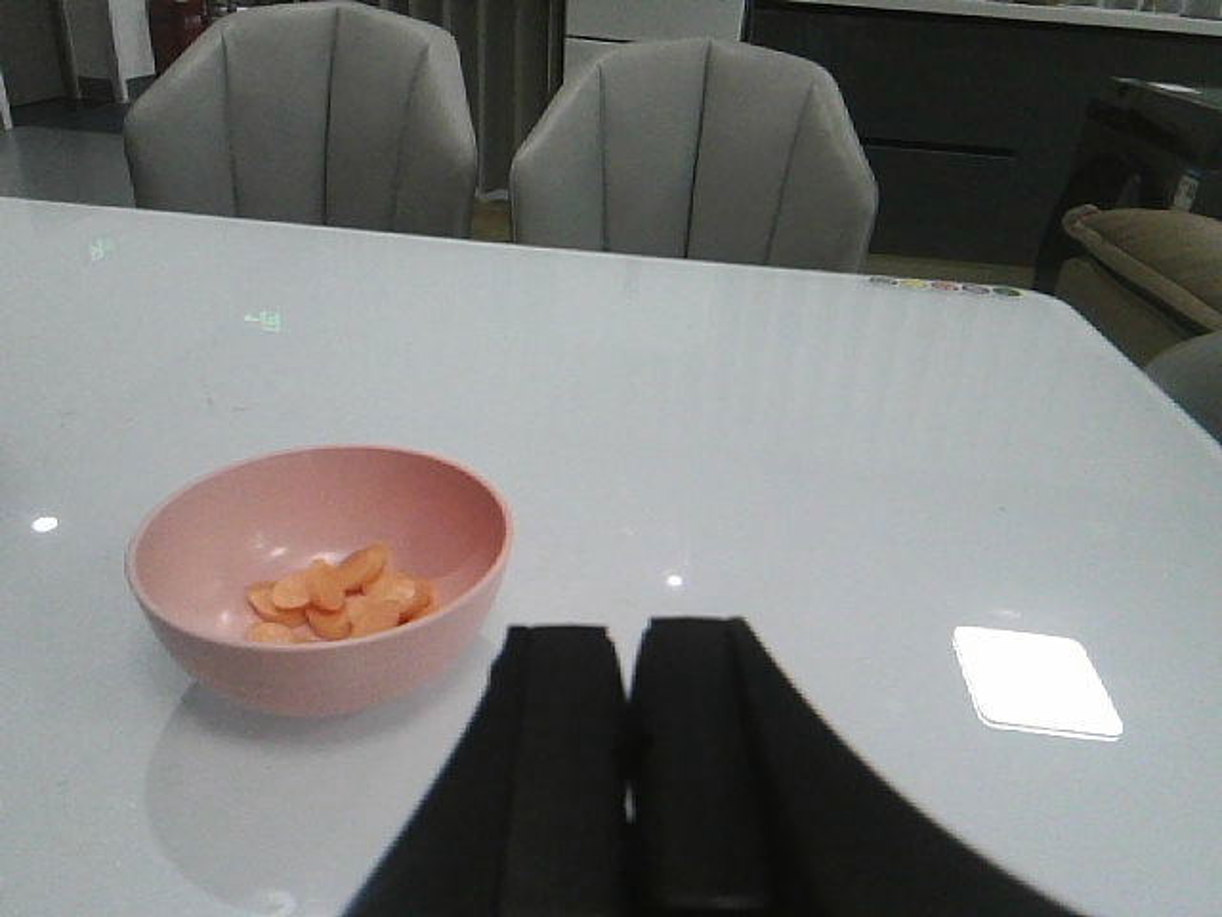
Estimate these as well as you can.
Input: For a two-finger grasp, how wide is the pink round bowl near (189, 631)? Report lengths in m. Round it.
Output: I'd say 0.13 m.
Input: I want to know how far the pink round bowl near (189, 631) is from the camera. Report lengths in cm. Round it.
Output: It's 30 cm away.
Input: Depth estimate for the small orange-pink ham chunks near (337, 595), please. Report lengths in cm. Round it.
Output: 39 cm.
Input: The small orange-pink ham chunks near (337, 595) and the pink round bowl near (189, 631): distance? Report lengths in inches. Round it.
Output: I get 4 in.
